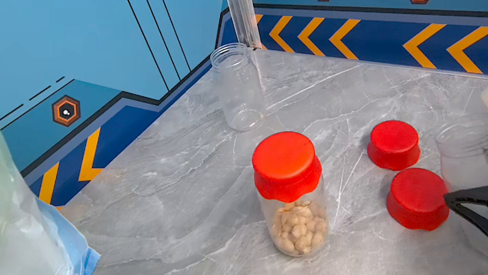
The breadth of the jar at x=287, y=166 is about 6.7 centimetres.
Depth-wise, of the jar at x=287, y=166 and the red lid at x=417, y=206, the nearer is the jar.
The maximum extent of the jar at x=287, y=166 is roughly 14.2 centimetres.
Straight-line distance, the red lid at x=417, y=206 to the jar at x=287, y=166: 17.3 centimetres.
